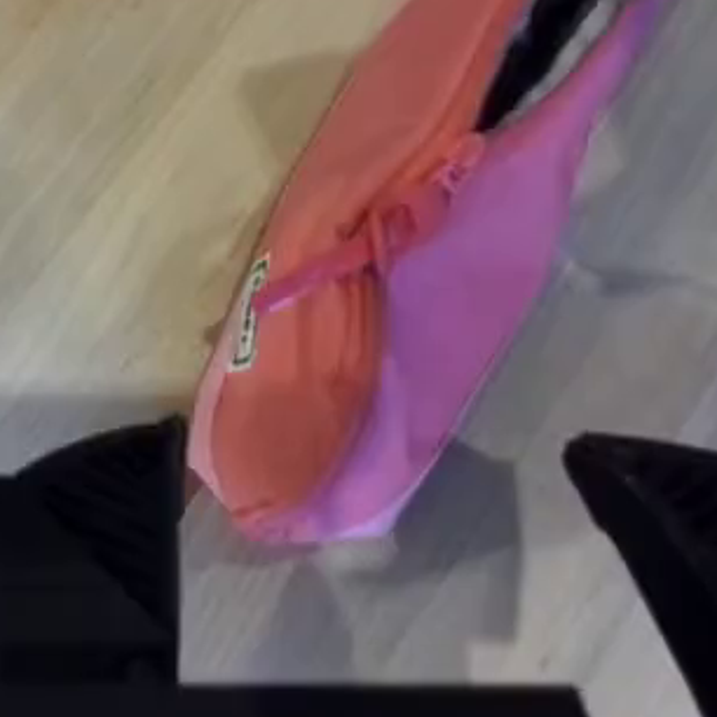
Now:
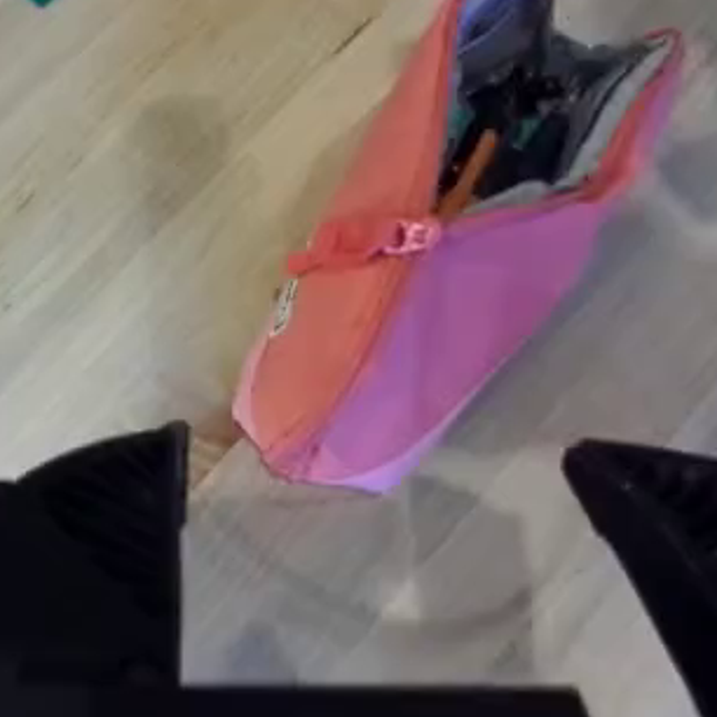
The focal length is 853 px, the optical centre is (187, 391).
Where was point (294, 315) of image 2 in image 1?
[258, 344]
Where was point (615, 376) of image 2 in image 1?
[612, 365]
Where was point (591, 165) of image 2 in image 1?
moved
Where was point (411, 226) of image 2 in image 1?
moved
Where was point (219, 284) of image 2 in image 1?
[150, 299]
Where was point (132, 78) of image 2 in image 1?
[10, 35]
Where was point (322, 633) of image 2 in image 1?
hidden
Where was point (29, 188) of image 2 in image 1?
out of view
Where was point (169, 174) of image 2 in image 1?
[73, 161]
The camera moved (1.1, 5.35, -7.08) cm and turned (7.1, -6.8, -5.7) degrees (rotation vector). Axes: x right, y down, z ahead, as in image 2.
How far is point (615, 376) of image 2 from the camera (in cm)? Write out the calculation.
In image 1: (612, 365)
Lens distortion: small
Corrected for the turn = (612, 365) rotated by (-7.1, 6.8, 5.7) degrees = (746, 524)
Disparity in y = 524 − 376 = 148 px
Pixels from centre = 524 − 391 = 133 px
Depth = (focal length × move down − pixels from centre × move ahead) / disparity = (853 × 5.35 − 133 × (-7.08)) / 148 = (4563.55 − (-941.64)) / 148 = 5505.19 / 148 = 37.2 cm
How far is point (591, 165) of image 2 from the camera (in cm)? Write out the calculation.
In image 1: it moved, so can't triangulate
Estimated depth ≈ 31.5 cm
